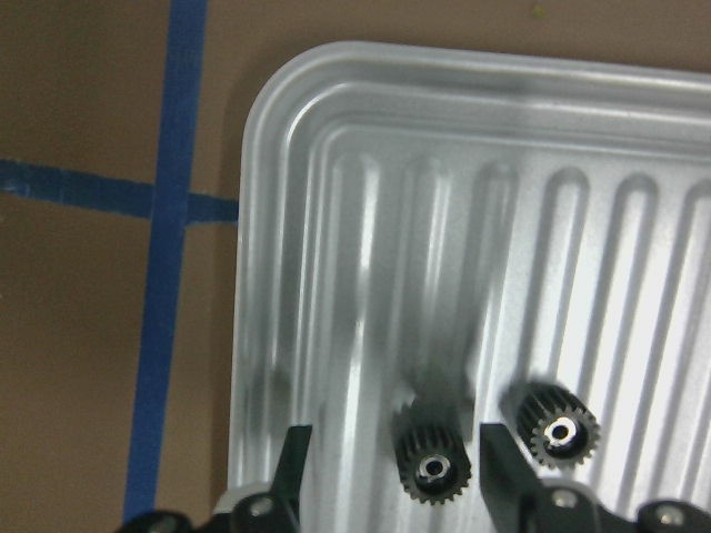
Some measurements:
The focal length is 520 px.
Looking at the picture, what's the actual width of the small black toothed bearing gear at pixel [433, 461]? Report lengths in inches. 0.8 inches
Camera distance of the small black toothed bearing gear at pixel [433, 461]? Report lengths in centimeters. 15.6 centimeters
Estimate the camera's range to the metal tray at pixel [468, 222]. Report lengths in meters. 0.149 meters
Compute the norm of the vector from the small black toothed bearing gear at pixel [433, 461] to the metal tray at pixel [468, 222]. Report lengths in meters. 0.073 meters
